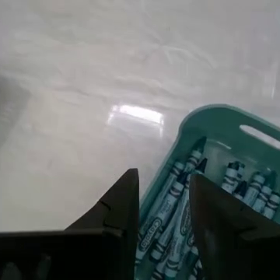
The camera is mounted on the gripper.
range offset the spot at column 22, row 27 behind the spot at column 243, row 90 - 3.8 cm.
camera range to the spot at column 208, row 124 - 18.1 cm.
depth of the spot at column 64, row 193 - 22.4 cm.
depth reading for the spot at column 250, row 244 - 5.5 cm.
